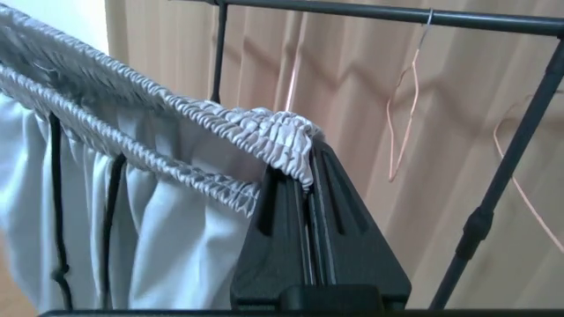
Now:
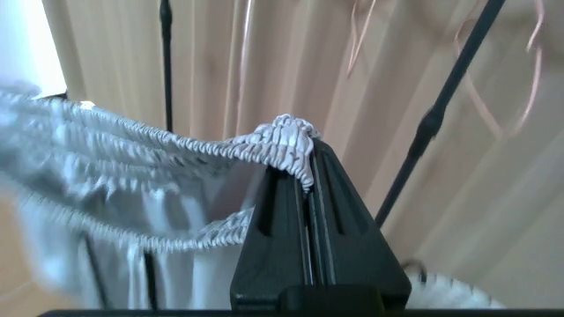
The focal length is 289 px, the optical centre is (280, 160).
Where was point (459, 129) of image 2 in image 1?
[510, 227]
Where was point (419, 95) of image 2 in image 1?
[460, 189]
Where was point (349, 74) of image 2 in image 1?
[385, 164]
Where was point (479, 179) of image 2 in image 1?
[544, 286]
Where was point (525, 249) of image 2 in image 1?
out of view
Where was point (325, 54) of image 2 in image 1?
[361, 144]
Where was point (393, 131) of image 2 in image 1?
[435, 224]
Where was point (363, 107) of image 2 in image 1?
[401, 197]
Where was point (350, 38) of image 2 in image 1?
[386, 131]
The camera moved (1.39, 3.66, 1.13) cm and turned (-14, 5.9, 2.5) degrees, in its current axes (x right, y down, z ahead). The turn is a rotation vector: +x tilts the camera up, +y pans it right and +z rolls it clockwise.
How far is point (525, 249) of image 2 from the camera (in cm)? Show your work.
Match in image 1: out of view, so can't triangulate
Depth ~ 67.8 cm
